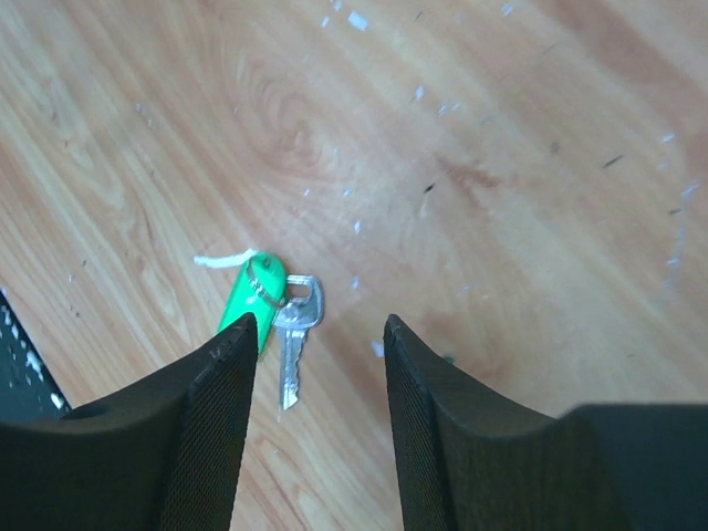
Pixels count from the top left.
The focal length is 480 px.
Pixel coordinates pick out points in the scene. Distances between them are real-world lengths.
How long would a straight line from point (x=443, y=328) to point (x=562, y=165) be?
6.9 cm

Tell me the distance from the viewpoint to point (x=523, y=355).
16.6 cm

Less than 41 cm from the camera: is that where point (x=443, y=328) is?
Yes

